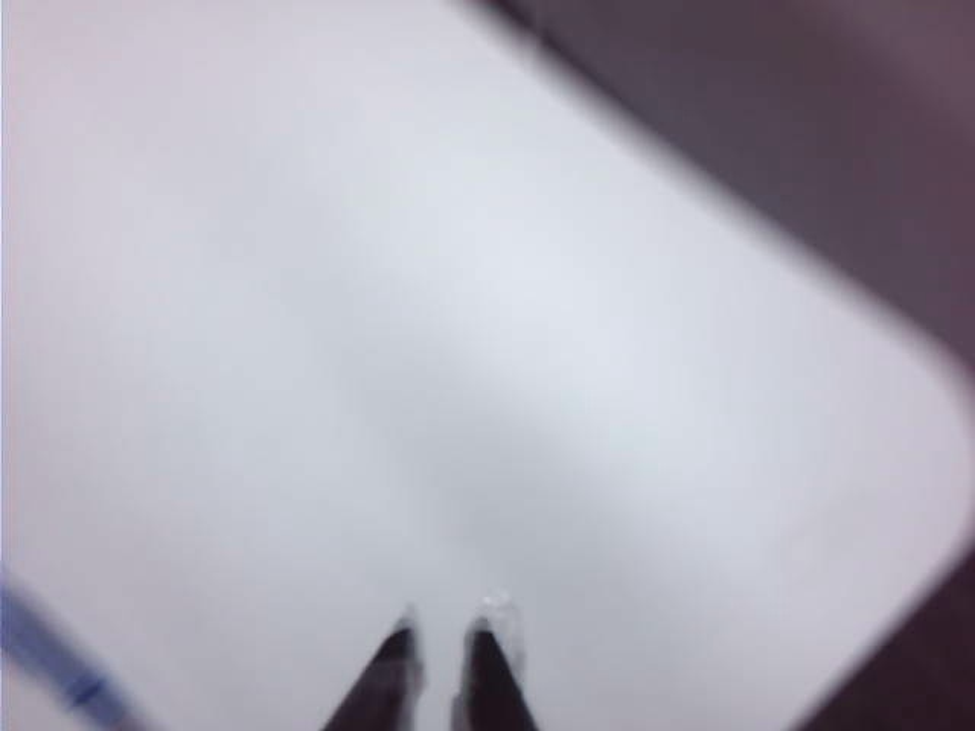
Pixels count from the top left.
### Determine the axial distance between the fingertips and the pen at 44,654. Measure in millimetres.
82 mm

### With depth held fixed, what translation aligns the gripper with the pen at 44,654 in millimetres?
left by 144 mm / down by 123 mm

